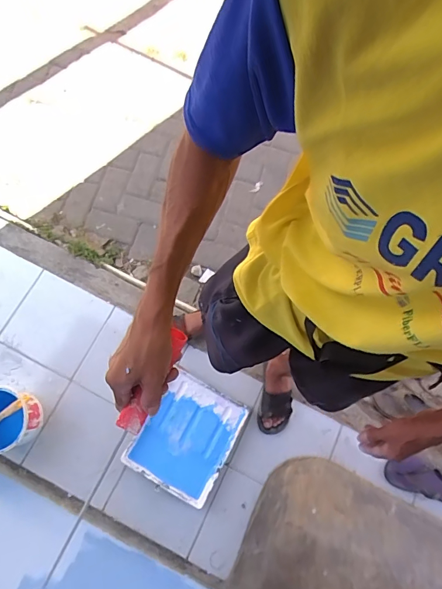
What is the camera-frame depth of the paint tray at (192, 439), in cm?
126.7
